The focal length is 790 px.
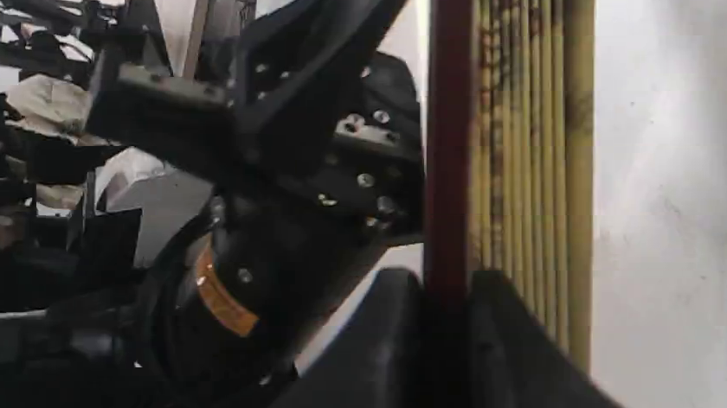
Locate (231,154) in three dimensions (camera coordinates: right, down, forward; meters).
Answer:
(-0.040, -0.015, 0.245)

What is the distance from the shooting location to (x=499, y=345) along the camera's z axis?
9.3cm

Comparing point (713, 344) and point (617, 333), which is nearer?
point (713, 344)

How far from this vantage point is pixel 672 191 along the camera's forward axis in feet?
0.896

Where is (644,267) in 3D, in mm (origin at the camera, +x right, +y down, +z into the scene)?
(103, 24, 285)

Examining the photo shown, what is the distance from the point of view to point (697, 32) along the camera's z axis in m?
0.265

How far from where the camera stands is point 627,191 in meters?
0.296

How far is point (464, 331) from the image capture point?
0.104 meters

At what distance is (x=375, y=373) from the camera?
8.7 cm

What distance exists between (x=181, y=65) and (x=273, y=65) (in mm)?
1840

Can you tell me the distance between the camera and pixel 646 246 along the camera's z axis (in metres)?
0.284

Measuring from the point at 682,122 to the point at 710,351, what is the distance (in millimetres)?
78

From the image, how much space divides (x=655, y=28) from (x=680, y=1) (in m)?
0.015

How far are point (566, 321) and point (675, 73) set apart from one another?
150 millimetres

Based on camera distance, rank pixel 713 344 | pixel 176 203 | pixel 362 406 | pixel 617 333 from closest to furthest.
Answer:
1. pixel 362 406
2. pixel 713 344
3. pixel 617 333
4. pixel 176 203

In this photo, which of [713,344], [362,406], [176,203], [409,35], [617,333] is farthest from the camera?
[176,203]

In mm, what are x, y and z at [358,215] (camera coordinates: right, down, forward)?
(-1, 4, 256)

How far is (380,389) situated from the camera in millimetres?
84

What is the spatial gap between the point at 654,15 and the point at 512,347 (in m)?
0.232

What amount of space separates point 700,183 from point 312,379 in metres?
0.213

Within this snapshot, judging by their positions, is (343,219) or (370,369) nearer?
(370,369)

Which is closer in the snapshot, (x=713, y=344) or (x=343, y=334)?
(x=343, y=334)

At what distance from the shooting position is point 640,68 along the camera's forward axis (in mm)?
292
